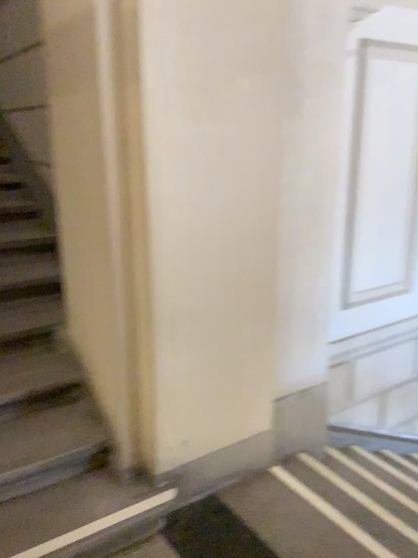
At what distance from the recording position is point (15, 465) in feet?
6.07

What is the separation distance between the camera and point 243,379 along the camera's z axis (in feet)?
6.86

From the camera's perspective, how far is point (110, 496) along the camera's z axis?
189 centimetres

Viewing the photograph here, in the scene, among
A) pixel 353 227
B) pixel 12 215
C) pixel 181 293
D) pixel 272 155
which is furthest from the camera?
pixel 12 215

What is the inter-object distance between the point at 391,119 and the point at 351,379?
160 cm

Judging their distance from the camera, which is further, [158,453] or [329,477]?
[329,477]

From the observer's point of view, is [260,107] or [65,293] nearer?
[260,107]

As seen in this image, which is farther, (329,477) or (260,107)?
(329,477)

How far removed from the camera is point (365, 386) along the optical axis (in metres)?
3.36

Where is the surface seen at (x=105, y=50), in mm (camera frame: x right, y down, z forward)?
(-315, -695, 1548)

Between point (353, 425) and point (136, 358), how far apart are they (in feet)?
6.86

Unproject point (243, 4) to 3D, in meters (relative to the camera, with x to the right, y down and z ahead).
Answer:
(0.12, -0.92, 1.69)

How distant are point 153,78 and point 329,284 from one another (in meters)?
1.43

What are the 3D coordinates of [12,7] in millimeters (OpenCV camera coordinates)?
(-1202, -1661, 3117)

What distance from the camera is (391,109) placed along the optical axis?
289cm

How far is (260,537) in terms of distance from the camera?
1871mm

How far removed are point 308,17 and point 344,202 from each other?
105 cm

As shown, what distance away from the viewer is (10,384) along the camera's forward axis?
2139 mm

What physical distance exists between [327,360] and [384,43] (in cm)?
179

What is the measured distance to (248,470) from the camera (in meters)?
2.24

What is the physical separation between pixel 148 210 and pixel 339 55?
119 cm

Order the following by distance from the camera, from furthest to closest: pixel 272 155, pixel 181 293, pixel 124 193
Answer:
pixel 272 155 → pixel 181 293 → pixel 124 193

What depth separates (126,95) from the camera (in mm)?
1572
